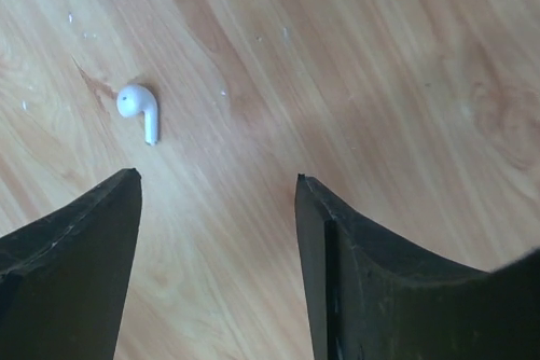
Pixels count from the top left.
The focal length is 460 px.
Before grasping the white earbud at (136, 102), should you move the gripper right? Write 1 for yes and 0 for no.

0

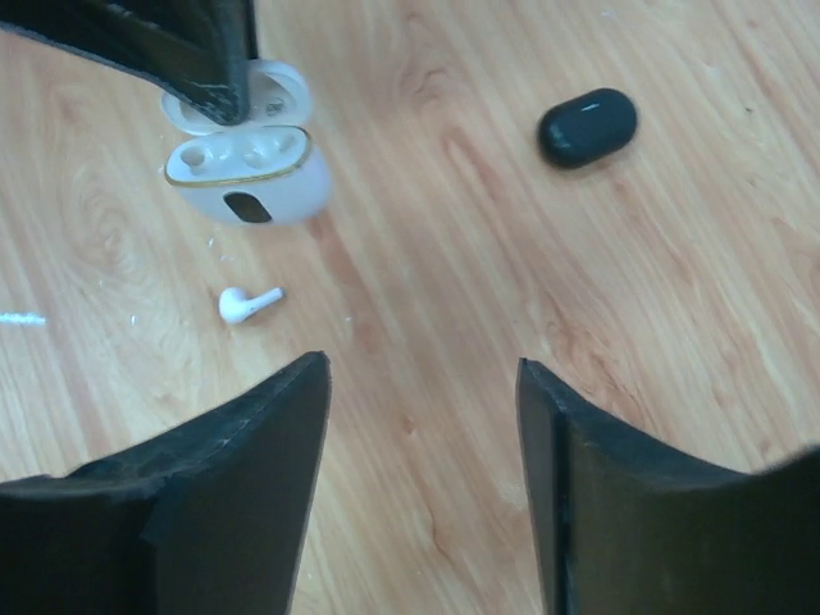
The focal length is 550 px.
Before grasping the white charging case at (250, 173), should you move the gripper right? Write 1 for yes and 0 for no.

0

